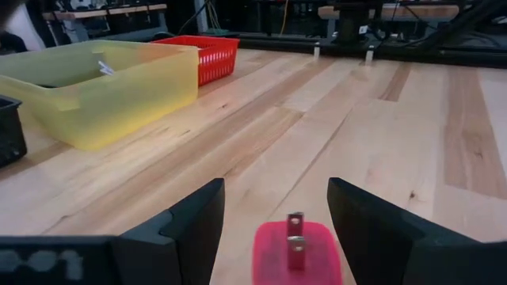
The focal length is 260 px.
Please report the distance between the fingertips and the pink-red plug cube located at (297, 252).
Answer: Close to 1.1in.
